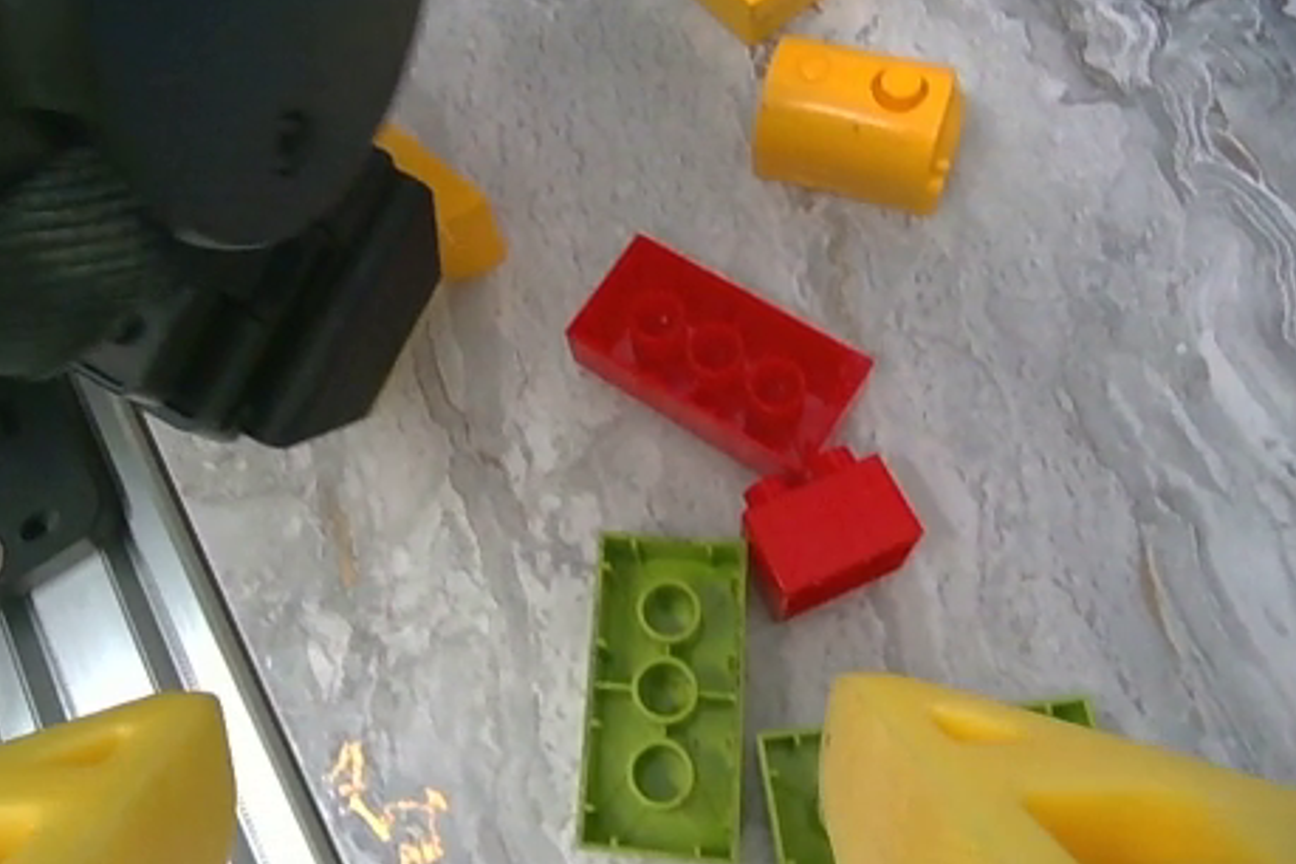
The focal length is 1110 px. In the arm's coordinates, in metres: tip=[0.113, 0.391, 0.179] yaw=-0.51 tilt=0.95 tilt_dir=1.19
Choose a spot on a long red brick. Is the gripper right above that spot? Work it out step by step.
Long red brick: pixel (715, 348)
Spot straight below the gripper: (651, 832)
Error right in the picture ~ 0.021 m
Error up in the picture ~ 0.101 m
Picture right, in the arm's axes = (cos(yaw), sin(yaw)) = (cos(-0.51), sin(-0.51)) = (0.873, -0.488)
Picture up, in the arm's axes = (-sin(yaw), cos(yaw)) = (0.488, 0.873)
Move = error right * picture right + error up * picture up = 0.021 * (0.873, -0.488) + 0.101 * (0.488, 0.873) = (0.068, 0.078) m
Target = tip + move = (0.113, 0.391) + (0.068, 0.078) = (0.181, 0.469) m
Length of the move = sqrt(0.068**2 + 0.078**2) = 0.103 m
Lined up (within 0.02 m)? 0.103 >= 0.02, so no
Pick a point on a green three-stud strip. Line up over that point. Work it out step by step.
Green three-stud strip: pixel (667, 687)
Spot straight below the gripper: (651, 832)
Error right in the picture ~ 0.005 m
Error up in the picture ~ 0.027 m
Picture right, in the arm's axes = (cos(yaw), sin(yaw)) = (cos(-0.51), sin(-0.51)) = (0.873, -0.488)
Picture up, in the arm's axes = (-sin(yaw), cos(yaw)) = (0.488, 0.873)
Move = error right * picture right + error up * picture up = 0.005 * (0.873, -0.488) + 0.027 * (0.488, 0.873) = (0.018, 0.021) m
Target = tip + move = (0.113, 0.391) + (0.018, 0.021) = (0.131, 0.412) m
Length of the move = sqrt(0.018**2 + 0.021**2) = 0.028 m
Already lined up (within 0.02 m)? 0.028 >= 0.02, so no
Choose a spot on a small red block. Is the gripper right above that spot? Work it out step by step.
Small red block: pixel (831, 529)
Spot straight below the gripper: (651, 832)
Error right in the picture ~ 0.040 m
Error up in the picture ~ 0.055 m
Picture right, in the arm's axes = (cos(yaw), sin(yaw)) = (cos(-0.51), sin(-0.51)) = (0.873, -0.488)
Picture up, in the arm's axes = (-sin(yaw), cos(yaw)) = (0.488, 0.873)
Move = error right * picture right + error up * picture up = 0.040 * (0.873, -0.488) + 0.055 * (0.488, 0.873) = (0.062, 0.028) m
Target = tip + move = (0.113, 0.391) + (0.062, 0.028) = (0.175, 0.419) m
Length of the move = sqrt(0.062**2 + 0.028**2) = 0.068 m
Lined up (within 0.02 m)? 0.068 >= 0.02, so no
